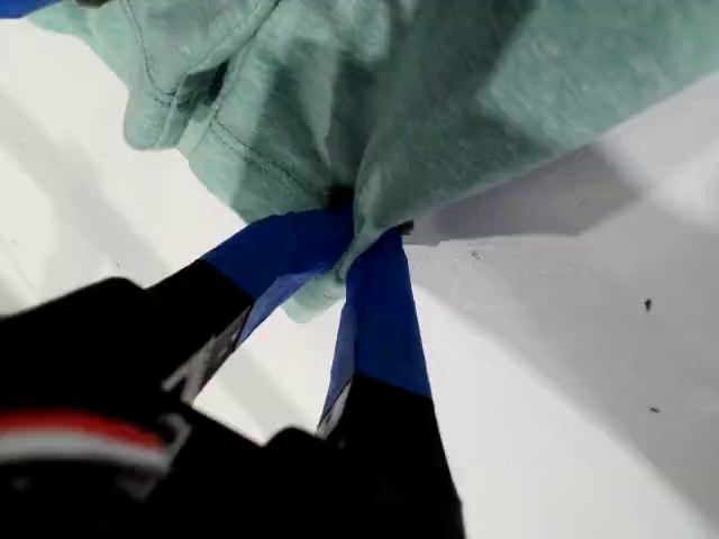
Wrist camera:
From the lens, the white table @ (562, 370) is about 15.1 cm away.
The distance from the camera to the point at (578, 328) is 14.1 cm.
Weighing the point at (30, 60) against the point at (517, 331) for camera distance, the nearer is the point at (517, 331).
The point at (454, 284) appears at a camera distance of 15.6 cm.
